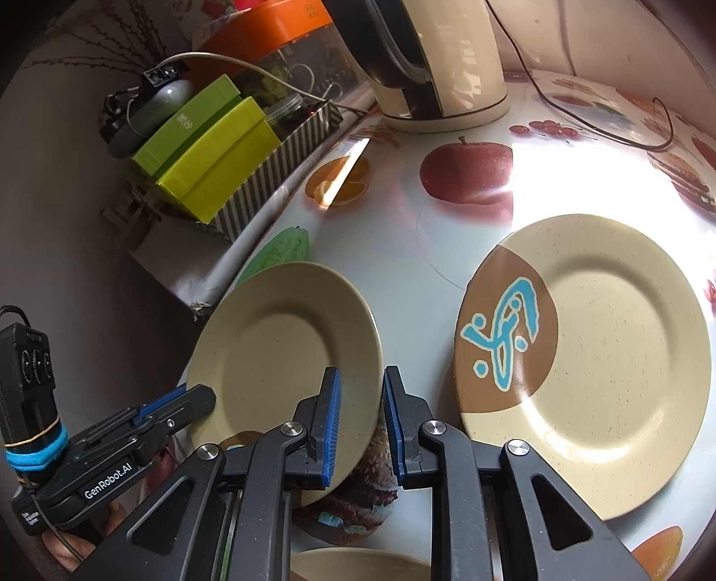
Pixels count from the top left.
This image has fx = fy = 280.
Tell me which of the spot at pixel <321, 269> and the spot at pixel <421, 114> is more distant from the lens.
the spot at pixel <421, 114>
Tell me which of the spot at pixel <438, 210> and the spot at pixel <480, 317> is more distant from the lens.
the spot at pixel <438, 210>
Tell me which of the spot at pixel <151, 146> and the spot at pixel <394, 490> is more distant from the lens.
the spot at pixel <151, 146>
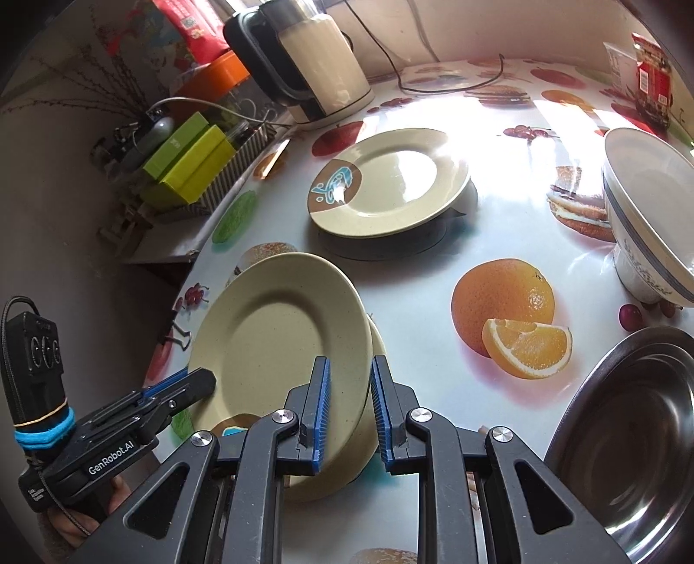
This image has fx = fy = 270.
Tell me which of the spot at pixel <252, 442> and the spot at pixel <541, 178> is more distant from the lens.
the spot at pixel <541, 178>
Tell me which of the spot at pixel <259, 385> and the spot at pixel <374, 176> is more distant from the lens.
the spot at pixel <374, 176>
Tell me which of the spot at pixel <337, 249> and the spot at pixel <294, 292> is more distant from the lens.
the spot at pixel <337, 249>
